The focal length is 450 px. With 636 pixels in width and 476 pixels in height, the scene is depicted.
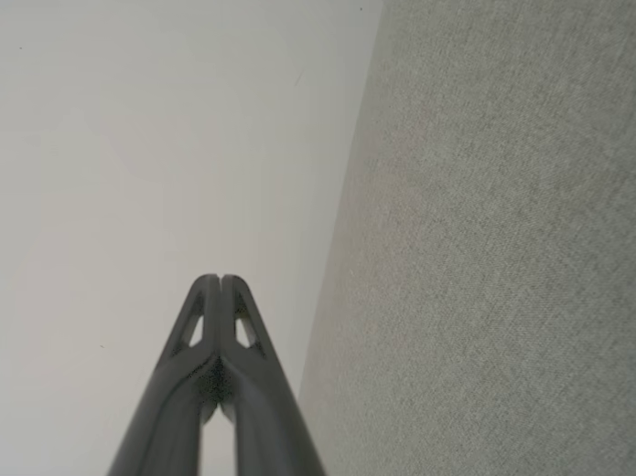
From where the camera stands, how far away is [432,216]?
271 mm

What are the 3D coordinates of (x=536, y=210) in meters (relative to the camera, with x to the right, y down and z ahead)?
(0.083, -0.011, 0.197)

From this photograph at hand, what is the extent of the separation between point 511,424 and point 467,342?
0.041m

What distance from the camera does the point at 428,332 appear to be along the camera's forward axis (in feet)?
0.911

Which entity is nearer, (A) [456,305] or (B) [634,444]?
(B) [634,444]

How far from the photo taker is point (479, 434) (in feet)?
0.773

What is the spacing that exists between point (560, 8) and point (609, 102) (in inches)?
1.78

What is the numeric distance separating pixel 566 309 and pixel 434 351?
0.323ft

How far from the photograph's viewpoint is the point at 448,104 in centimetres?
25.4

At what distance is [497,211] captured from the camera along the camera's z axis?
21.9cm

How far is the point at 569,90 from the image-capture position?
181 mm

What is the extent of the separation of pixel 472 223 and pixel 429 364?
0.291 ft

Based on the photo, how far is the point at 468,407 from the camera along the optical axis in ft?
0.797

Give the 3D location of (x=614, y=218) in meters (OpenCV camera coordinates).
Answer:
(0.092, -0.007, 0.166)

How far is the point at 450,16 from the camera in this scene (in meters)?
0.255

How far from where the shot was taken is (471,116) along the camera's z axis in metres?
0.235

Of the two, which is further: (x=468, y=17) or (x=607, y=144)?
(x=468, y=17)

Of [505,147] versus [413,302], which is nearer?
[505,147]

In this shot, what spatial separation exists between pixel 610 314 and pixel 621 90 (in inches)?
2.81

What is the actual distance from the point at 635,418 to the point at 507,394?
0.188 ft

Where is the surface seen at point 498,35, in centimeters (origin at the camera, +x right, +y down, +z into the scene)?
(7.9, -9.1, 21.6)
